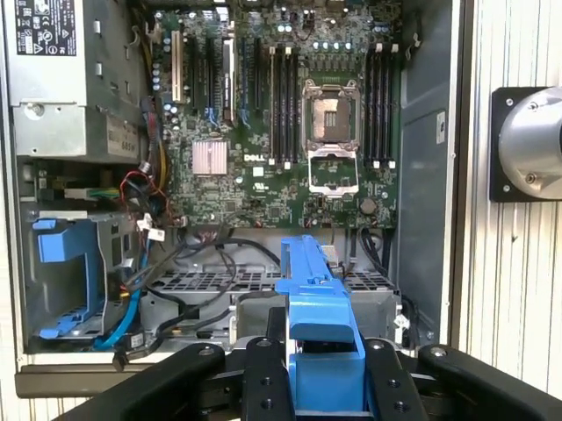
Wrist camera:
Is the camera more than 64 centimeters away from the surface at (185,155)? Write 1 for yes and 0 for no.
0

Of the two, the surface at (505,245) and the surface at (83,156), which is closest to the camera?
The surface at (83,156)

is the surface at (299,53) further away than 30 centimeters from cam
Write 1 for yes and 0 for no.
1

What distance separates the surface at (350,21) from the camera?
45.5 centimeters

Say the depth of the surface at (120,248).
37.5 centimeters

